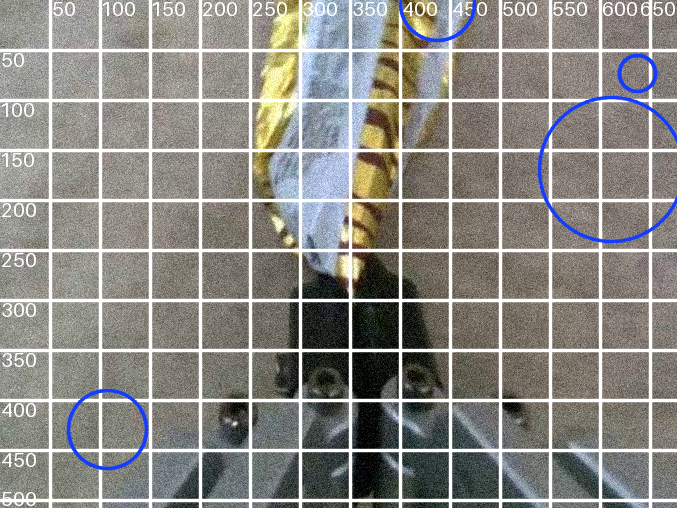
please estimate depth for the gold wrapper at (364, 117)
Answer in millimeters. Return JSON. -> {"answer_mm": 124}
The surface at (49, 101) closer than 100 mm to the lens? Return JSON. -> {"answer": false}
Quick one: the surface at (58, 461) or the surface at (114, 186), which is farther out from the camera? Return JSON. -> {"answer": "surface at (114, 186)"}
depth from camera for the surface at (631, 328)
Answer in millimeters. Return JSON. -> {"answer_mm": 122}
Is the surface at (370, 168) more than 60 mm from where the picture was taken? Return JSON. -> {"answer": true}
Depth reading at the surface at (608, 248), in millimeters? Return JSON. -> {"answer_mm": 128}
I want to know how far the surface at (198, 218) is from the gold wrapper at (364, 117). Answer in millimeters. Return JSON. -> {"answer_mm": 53}
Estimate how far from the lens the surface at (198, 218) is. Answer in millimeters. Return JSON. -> {"answer_mm": 128}
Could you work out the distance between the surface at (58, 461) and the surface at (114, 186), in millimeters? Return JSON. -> {"answer_mm": 61}
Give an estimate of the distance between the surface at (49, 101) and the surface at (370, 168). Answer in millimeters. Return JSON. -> {"answer_mm": 107}
